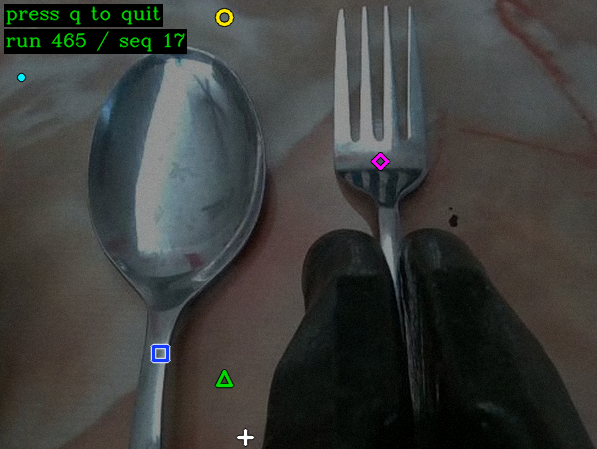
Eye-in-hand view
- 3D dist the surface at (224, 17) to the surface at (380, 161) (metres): 0.074
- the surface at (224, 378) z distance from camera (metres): 0.095
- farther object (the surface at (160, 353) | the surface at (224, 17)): surface at (224, 17)
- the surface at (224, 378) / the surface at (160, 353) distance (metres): 0.013
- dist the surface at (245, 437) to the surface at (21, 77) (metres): 0.127
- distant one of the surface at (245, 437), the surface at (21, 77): surface at (21, 77)
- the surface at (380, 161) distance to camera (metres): 0.117
